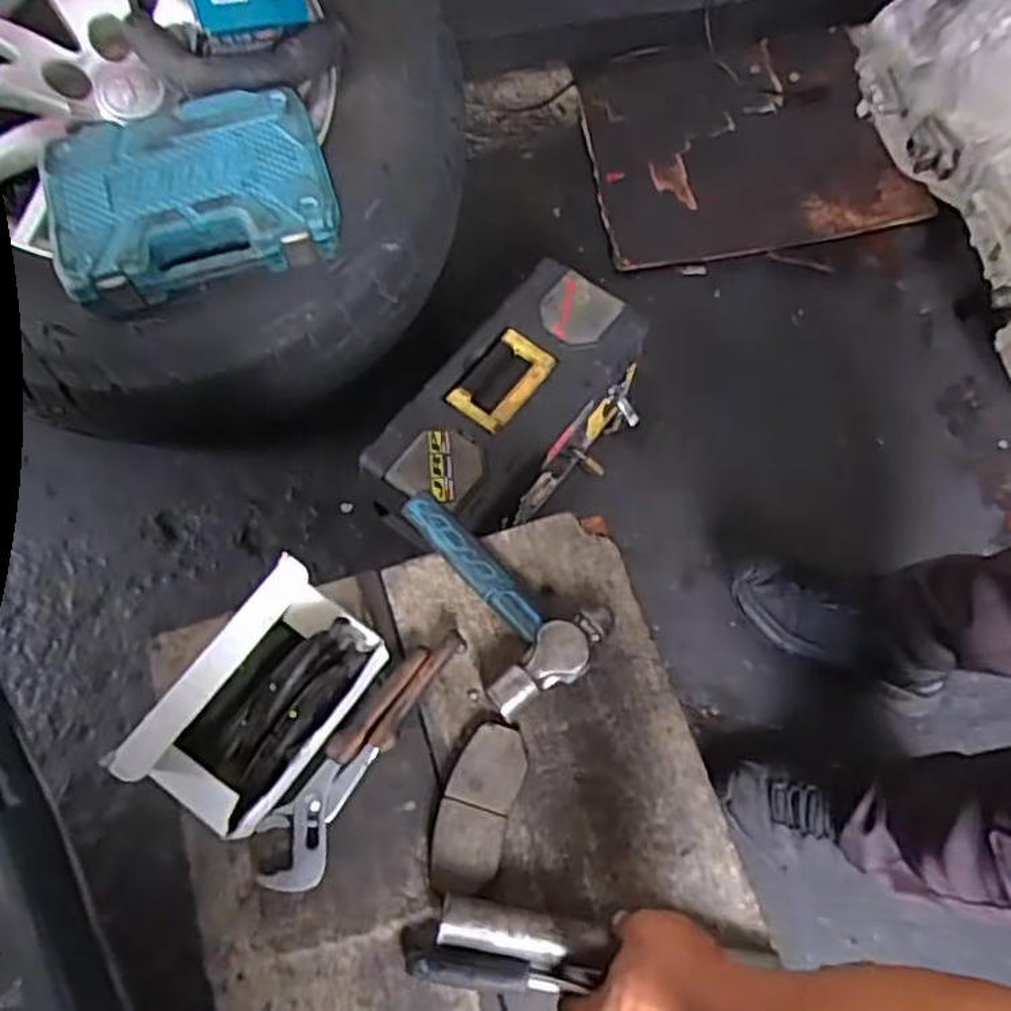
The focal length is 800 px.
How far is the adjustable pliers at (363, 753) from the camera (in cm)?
61.9
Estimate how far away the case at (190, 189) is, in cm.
80.4
